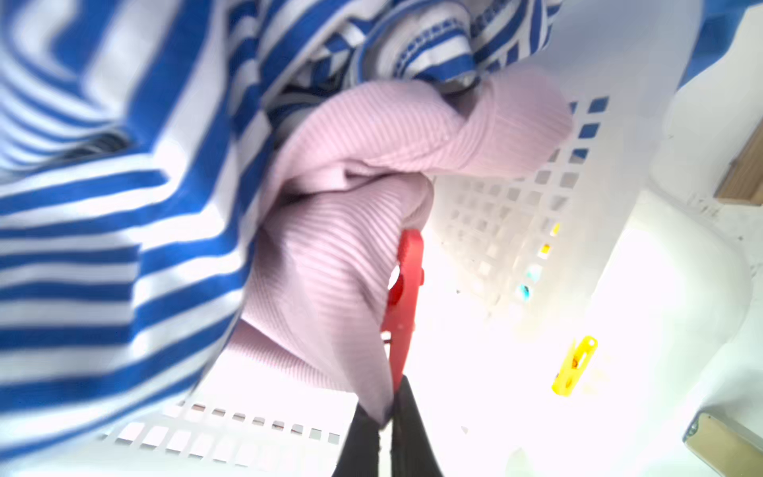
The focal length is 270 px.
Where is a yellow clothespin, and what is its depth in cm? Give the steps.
Position in the image: (578, 356)
Opposite edges: (558, 394), (589, 336)
Span in the image = √((589 - 558)² + (394 - 336)²) = 66 px
True span ≈ 5.6 cm
Depth = focal length × true span / span in the image = 270 × 5.6 / 66 = 22.9 cm
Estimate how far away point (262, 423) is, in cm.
22.7
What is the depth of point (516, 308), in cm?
12.5
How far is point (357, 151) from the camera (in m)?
0.06
